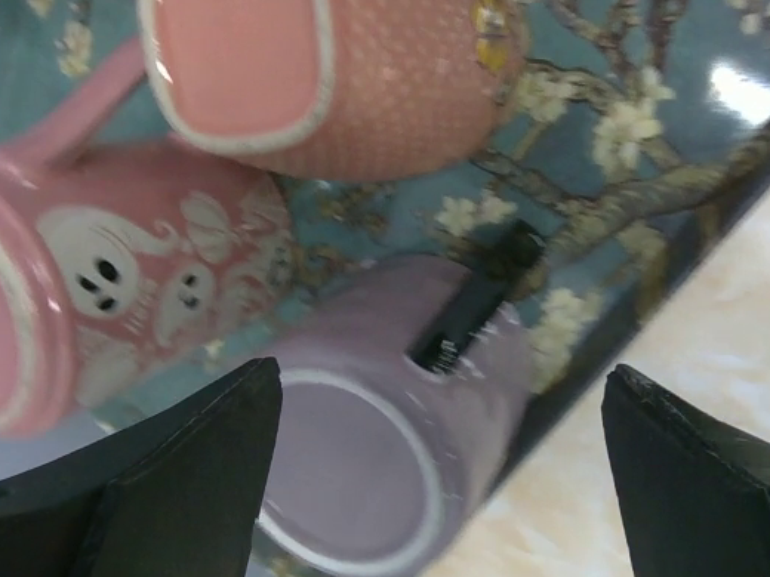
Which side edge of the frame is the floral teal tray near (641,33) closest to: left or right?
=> right
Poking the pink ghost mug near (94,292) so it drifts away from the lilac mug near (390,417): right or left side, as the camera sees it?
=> right
